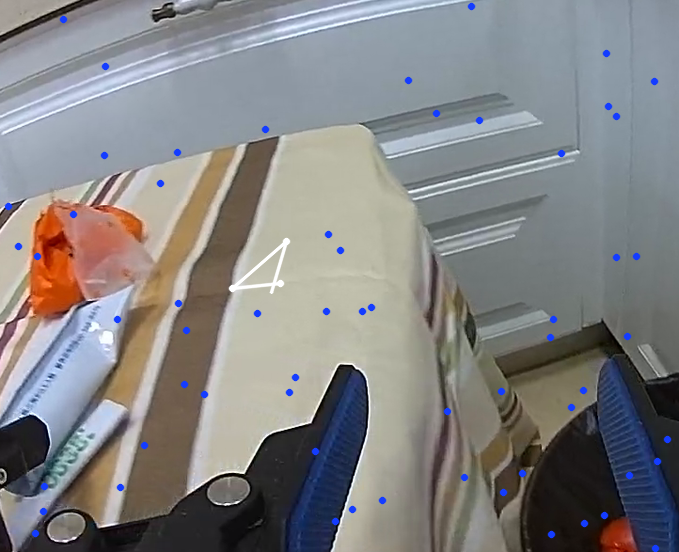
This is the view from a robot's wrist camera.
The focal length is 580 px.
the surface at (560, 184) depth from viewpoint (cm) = 69.2
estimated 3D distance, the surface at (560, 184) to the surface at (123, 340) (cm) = 58.3
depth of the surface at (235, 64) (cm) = 57.1
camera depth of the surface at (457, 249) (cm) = 73.6
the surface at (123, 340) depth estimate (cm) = 29.0
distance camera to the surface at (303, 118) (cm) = 61.6
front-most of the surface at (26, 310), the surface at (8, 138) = surface at (26, 310)
